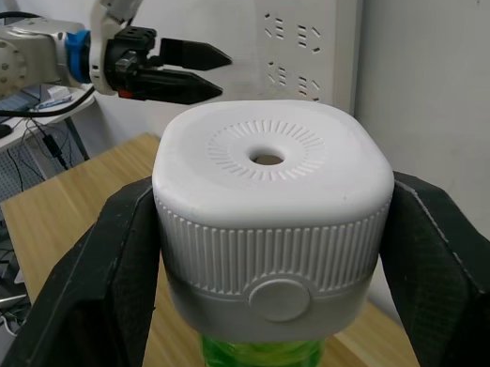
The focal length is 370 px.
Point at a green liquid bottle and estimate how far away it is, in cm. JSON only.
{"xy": [257, 354], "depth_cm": 9.1}
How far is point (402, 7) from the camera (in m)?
0.231
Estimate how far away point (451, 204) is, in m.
0.073
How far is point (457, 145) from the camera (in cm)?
24.2
